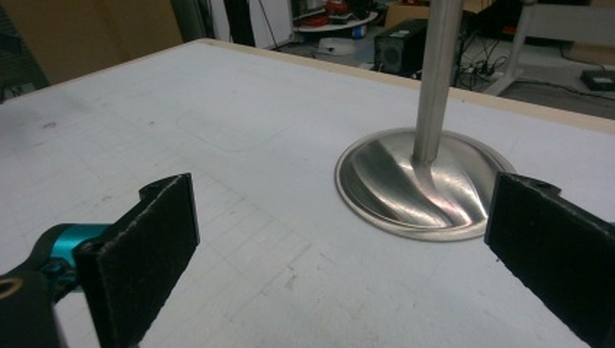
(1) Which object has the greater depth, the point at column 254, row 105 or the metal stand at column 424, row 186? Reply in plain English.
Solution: The point at column 254, row 105 lies farther out.
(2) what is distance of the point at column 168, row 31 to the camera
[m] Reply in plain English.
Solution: Around 1.835 metres.
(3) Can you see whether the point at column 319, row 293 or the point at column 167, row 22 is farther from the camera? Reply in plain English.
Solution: The point at column 167, row 22 is more distant.
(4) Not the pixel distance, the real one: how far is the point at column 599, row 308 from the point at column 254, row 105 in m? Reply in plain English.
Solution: Close to 0.384 metres.
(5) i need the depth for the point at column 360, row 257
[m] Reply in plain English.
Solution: The depth is 0.200 metres.
